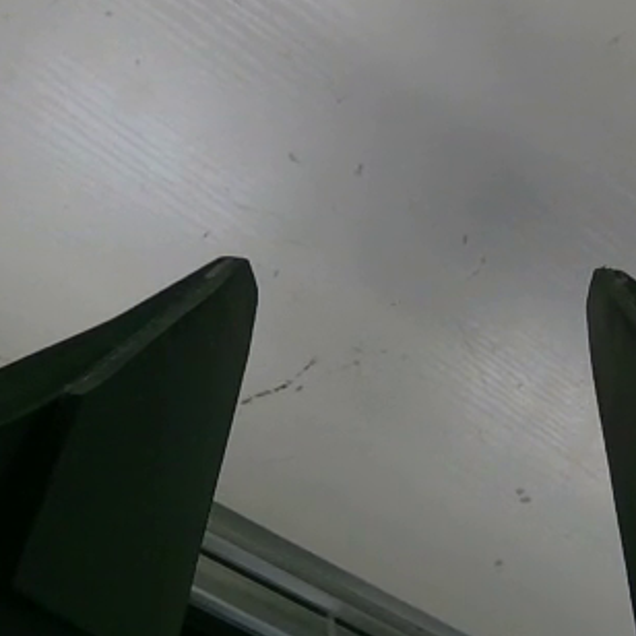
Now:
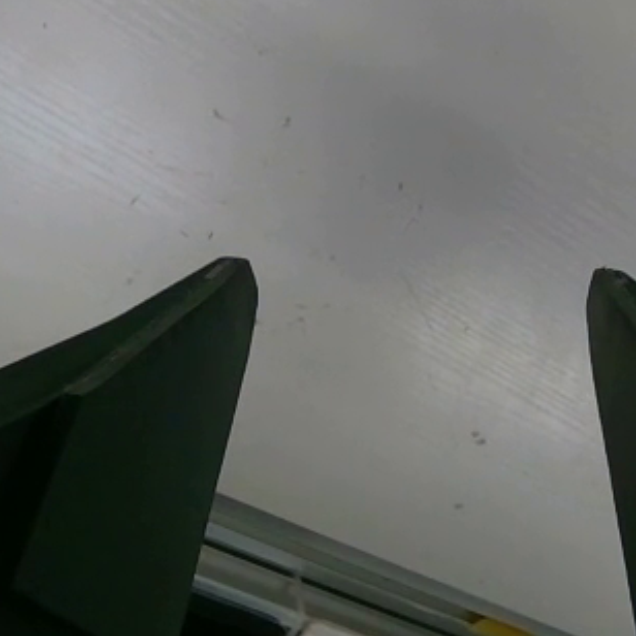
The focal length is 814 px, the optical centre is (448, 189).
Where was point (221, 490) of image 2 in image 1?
[265, 524]
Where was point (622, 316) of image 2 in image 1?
on the gripper
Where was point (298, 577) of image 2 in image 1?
[332, 617]
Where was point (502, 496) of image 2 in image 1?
[543, 557]
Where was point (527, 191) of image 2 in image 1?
[591, 252]
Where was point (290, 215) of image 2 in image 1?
[354, 260]
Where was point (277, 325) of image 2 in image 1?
[333, 366]
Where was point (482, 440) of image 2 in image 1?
[526, 498]
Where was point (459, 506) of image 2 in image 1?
[498, 563]
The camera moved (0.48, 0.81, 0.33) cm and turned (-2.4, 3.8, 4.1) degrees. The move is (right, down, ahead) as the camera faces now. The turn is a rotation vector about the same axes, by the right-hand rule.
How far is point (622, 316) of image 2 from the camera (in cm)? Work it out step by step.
Same point in image 1: it moves with the camera, so can't triangulate
Depth by eye ≈ 11.8 cm
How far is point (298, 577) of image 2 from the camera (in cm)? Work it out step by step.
Same point in image 1: (332, 617)
Lens distortion: small
With the camera's turn undone = (332, 617) rotated by (2.4, -3.8, -4.1) degrees = (309, 588)
Shift in x = 309 − 298 = 11 px
Pixels from centre = 309 − 448 = -139 px
Depth = (focal length × move right − pixels from centre × move ahead) / shift = (814 × 0.48 − (-139) × 0.33) / 11 = (390.72 − (-45.87)) / 11 = 436.59 / 11 = 39.7 cm
